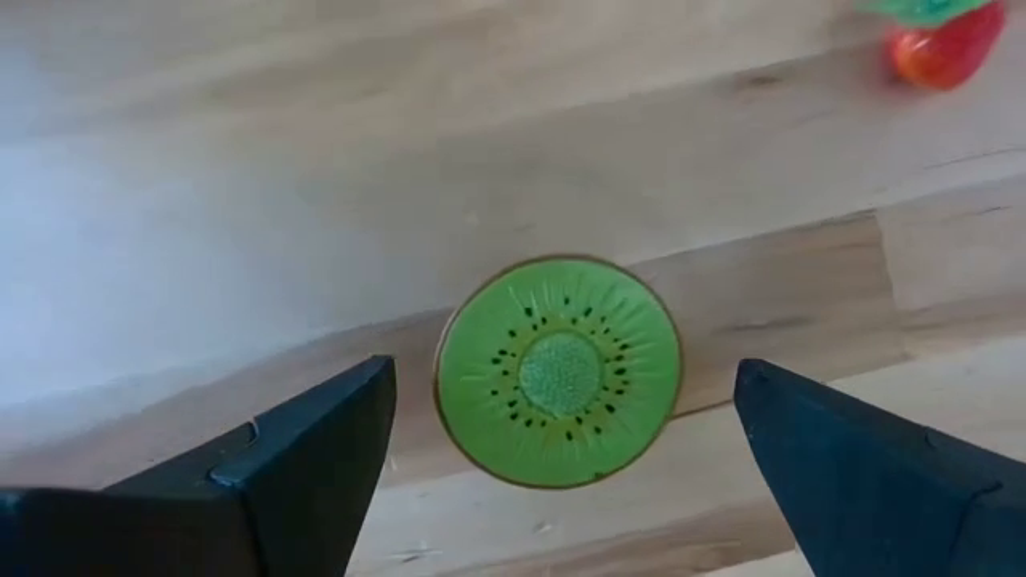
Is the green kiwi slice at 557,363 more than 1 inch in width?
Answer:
Yes
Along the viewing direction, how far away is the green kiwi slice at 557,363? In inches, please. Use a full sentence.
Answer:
Seen from the camera, the green kiwi slice at 557,363 lies at a depth of 4.1 inches.
